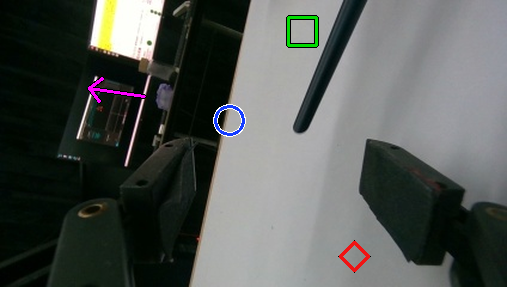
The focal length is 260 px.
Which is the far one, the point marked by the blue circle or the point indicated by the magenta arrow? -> The point indicated by the magenta arrow is the farther one.
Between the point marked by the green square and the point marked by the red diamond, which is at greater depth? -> Probably the point marked by the green square.
